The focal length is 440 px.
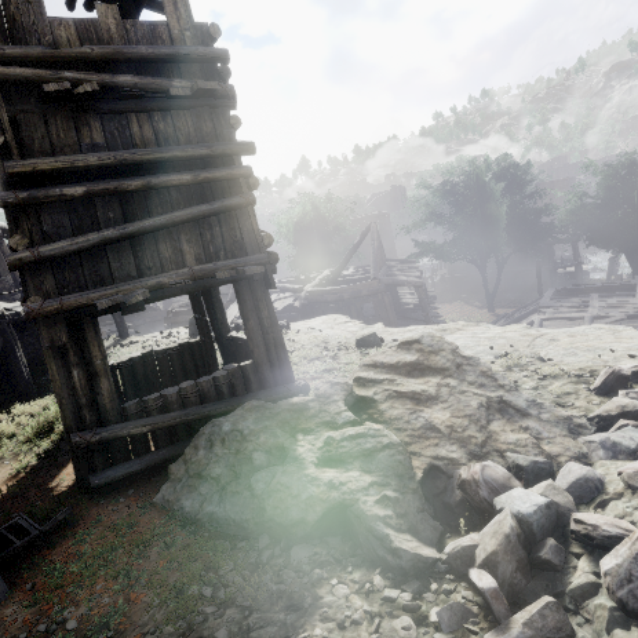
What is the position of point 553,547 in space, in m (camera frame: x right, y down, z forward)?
(1.99, 1.94, 3.79)

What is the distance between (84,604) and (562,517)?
4.64 m

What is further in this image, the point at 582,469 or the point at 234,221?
the point at 234,221

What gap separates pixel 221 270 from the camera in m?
7.26

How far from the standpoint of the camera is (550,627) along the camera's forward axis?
332cm

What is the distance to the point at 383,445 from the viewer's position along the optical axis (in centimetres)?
515

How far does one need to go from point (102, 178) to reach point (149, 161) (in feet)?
2.36

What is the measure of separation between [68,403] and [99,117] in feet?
13.9

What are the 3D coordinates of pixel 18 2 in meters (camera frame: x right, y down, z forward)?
(-4.03, -4.25, 5.82)

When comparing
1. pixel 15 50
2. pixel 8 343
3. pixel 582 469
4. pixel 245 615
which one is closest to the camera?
pixel 245 615

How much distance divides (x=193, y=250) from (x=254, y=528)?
4338mm

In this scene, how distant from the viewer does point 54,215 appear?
6.13 metres

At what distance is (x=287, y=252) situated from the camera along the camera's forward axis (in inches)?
2042

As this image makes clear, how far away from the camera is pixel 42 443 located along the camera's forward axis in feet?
28.4

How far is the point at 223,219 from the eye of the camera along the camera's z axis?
7.46 metres

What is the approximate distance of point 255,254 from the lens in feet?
25.3

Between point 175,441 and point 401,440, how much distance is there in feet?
12.6

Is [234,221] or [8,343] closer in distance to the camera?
[234,221]

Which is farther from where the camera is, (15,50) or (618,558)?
(15,50)

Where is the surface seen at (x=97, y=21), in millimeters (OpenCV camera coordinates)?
(-3227, -4327, 6324)

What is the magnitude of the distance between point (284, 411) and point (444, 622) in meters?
3.23

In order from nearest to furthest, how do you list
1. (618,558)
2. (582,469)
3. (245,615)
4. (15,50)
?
(618,558) < (245,615) < (582,469) < (15,50)

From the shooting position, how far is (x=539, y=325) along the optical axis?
22498mm
